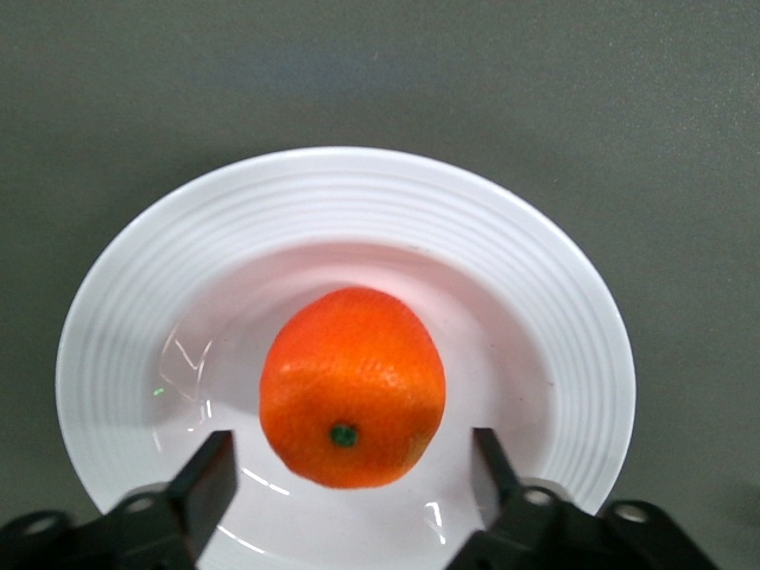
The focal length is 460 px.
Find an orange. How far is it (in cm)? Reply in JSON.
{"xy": [352, 386], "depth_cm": 13.7}
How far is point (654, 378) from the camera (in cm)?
20.7
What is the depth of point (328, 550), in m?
0.22
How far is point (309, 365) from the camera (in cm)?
13.9
